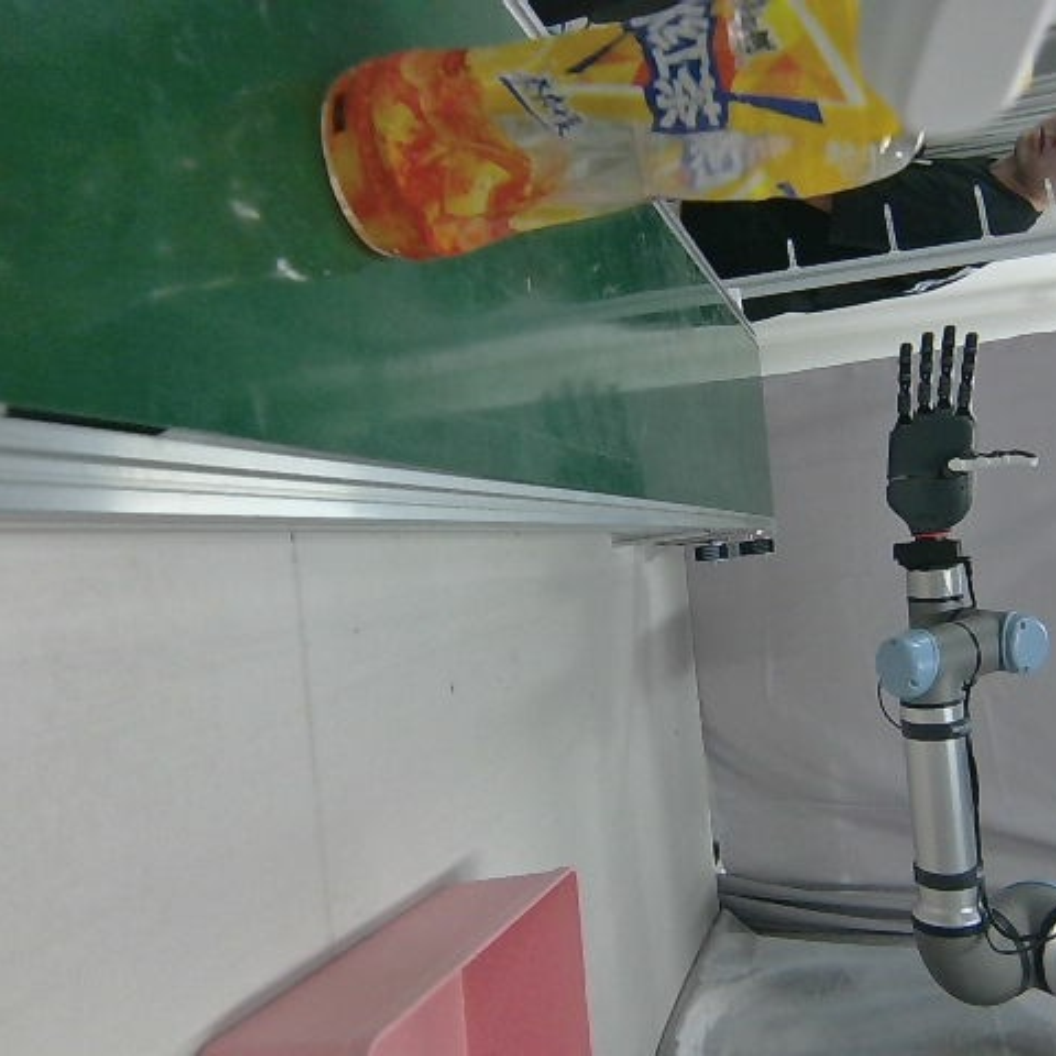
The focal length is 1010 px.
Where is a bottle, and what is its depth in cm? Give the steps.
Location: (623, 113)
Edge pixels: (325, 168), (866, 79)
Size in the image = sqrt((866 - 325)**2 + (168 - 79)**2) = 548 px
True size ~ 16.8 cm
Distance = focal length * true size / size in the image = 1010 * 16.8 / 548 = 31.0 cm
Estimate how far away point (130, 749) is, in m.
0.494
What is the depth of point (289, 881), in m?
0.606
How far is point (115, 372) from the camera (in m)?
0.224
